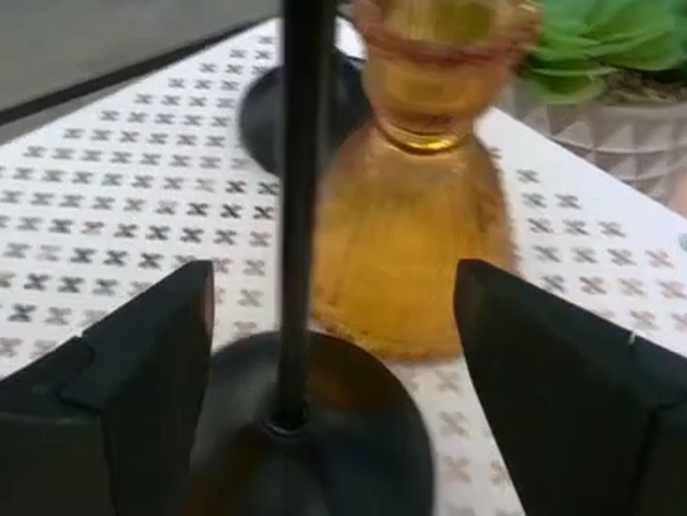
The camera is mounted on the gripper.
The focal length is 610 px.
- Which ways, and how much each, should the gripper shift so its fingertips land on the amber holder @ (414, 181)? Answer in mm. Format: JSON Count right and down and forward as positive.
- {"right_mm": 22, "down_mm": -6, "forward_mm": 42}
